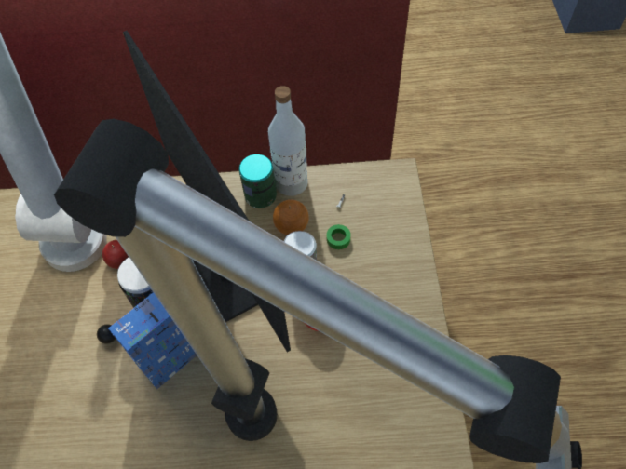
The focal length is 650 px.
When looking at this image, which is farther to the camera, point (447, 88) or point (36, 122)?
point (447, 88)

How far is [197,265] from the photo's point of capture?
54.37 inches

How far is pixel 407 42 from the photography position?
281.1 cm

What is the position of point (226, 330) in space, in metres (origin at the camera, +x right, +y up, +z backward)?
(-0.118, -0.132, -0.878)

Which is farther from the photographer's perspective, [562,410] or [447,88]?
[447,88]

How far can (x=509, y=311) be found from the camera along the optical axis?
215.9 cm

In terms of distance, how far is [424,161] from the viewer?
248.3 centimetres

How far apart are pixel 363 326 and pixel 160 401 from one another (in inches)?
30.42

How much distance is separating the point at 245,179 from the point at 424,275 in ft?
1.411

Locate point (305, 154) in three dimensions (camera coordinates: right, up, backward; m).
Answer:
(-0.017, 0.173, -1.388)

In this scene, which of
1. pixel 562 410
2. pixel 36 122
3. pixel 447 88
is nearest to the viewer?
pixel 562 410

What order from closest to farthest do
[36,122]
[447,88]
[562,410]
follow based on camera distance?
[562,410] → [36,122] → [447,88]

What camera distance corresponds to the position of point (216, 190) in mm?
1003

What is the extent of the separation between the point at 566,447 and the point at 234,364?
452mm

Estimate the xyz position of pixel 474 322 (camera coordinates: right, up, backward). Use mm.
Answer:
(531, -290, -2142)

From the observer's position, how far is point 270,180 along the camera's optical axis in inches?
54.84

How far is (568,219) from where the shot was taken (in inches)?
91.87

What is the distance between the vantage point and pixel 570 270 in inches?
87.78

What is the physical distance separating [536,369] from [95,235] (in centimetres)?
104.3

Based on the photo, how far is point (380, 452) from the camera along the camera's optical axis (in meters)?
1.184

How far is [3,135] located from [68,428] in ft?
1.837

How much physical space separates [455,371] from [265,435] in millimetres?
681
